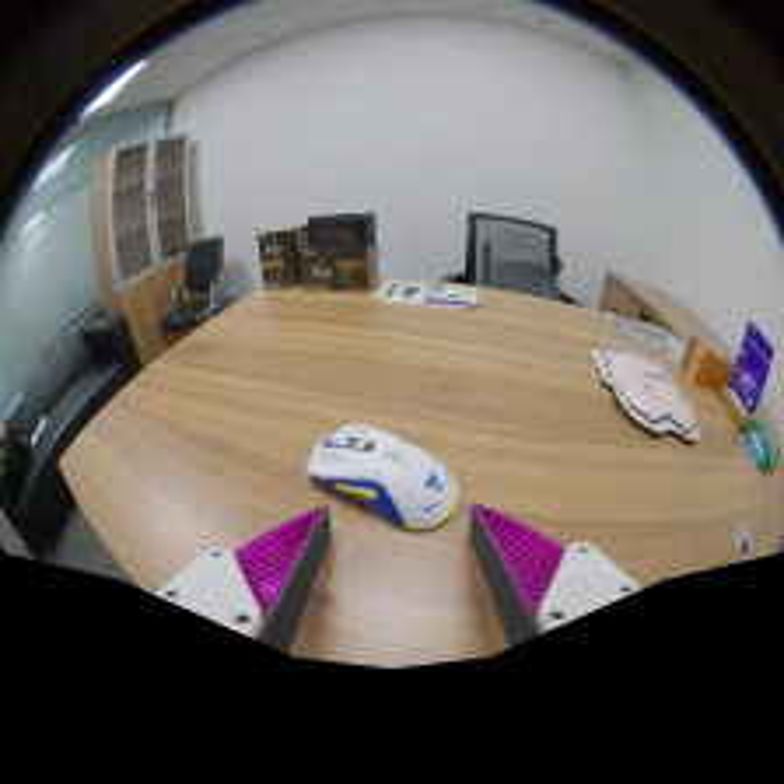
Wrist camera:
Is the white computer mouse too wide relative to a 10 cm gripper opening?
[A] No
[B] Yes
A
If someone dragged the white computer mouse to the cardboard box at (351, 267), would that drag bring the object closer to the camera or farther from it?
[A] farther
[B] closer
A
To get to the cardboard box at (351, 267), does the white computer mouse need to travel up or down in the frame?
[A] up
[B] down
A
